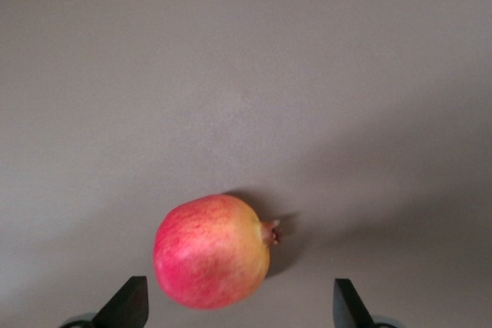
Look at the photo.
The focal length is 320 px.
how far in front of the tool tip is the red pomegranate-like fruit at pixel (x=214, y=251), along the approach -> 20 mm
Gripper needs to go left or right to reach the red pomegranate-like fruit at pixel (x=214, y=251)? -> Left
